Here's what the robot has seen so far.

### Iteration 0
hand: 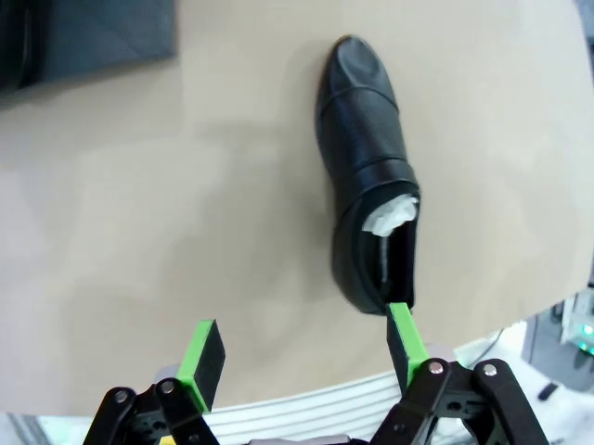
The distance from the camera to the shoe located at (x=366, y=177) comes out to 0.270 m.
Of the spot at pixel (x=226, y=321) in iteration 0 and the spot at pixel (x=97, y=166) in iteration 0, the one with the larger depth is the spot at pixel (x=226, y=321) in iteration 0.
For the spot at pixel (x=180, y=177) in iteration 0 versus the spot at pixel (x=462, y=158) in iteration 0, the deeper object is the spot at pixel (x=462, y=158) in iteration 0.

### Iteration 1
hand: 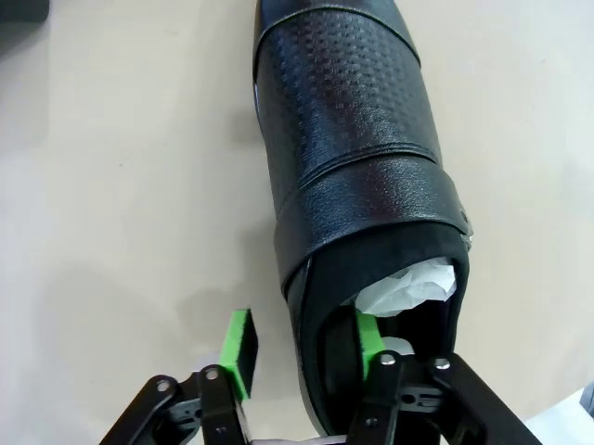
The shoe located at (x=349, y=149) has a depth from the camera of 0.108 m.
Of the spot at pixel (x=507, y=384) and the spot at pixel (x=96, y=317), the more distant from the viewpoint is the spot at pixel (x=507, y=384).
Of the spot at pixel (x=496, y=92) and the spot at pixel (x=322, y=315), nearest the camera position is the spot at pixel (x=322, y=315).
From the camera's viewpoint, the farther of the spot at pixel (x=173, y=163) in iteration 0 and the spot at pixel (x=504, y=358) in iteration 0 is the spot at pixel (x=504, y=358) in iteration 0.
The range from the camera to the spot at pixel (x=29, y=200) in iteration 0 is 0.274 m.
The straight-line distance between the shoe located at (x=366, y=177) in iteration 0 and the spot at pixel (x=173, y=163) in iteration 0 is 0.182 m.
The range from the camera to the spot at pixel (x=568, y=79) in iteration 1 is 0.183 m.
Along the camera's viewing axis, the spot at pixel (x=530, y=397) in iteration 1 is 0.244 m out.
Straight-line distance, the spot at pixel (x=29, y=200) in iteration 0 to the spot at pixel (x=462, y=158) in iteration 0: 0.503 m.
